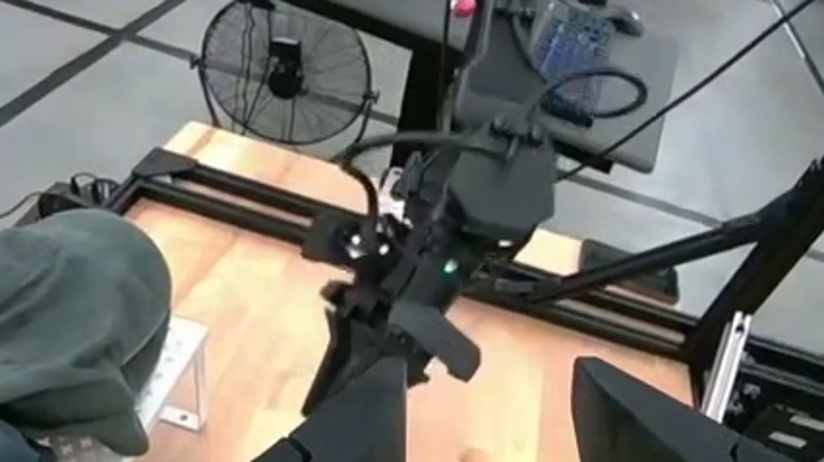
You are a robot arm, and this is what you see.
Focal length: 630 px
Is the fabric at <0, 323> within a radius of 50 centimetres around the gripper fingertips? Answer yes or no. yes
